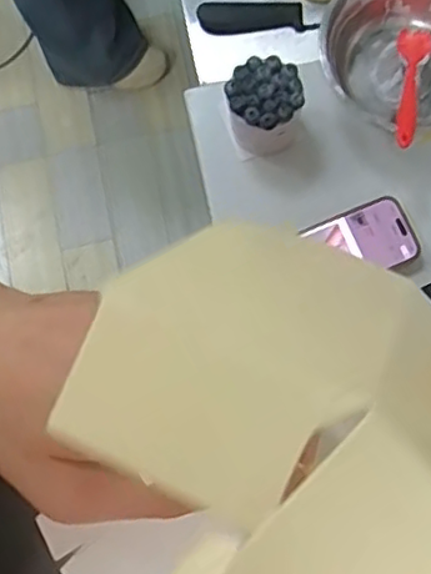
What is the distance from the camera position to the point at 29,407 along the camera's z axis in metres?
0.248

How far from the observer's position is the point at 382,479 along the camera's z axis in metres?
0.143

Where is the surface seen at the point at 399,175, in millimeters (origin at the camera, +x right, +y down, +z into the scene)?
(194, -118, 730)

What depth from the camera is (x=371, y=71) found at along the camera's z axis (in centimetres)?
76.3

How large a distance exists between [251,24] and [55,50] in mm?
813

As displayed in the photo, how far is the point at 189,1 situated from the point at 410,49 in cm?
25.4

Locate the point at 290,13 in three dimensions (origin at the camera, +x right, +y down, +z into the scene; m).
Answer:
(0.085, -0.309, 0.780)

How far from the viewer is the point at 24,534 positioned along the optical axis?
0.372m

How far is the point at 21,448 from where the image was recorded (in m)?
0.248

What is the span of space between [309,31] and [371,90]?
0.101 m

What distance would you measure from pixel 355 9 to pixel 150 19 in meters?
1.049

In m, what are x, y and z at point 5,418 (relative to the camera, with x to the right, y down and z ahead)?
(-0.072, 0.045, 0.252)

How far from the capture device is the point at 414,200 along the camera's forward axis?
0.730 m

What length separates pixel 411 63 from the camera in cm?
71.7

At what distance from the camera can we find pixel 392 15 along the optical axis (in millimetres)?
752

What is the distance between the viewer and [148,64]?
1.561 meters

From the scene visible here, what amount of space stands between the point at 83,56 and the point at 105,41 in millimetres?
59

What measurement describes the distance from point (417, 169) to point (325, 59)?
0.491 feet
